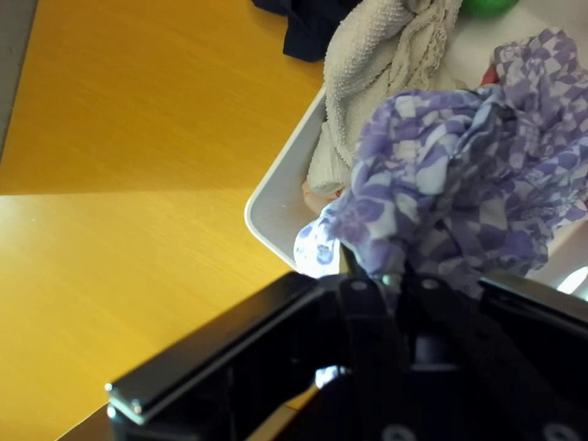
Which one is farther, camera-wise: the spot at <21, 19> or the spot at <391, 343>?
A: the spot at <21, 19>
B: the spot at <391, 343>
A
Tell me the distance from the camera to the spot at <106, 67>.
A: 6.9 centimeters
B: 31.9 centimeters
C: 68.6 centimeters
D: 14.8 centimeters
C
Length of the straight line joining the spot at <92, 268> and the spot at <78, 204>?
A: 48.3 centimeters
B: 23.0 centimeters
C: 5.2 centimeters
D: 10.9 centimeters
D
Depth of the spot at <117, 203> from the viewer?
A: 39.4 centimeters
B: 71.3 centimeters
B
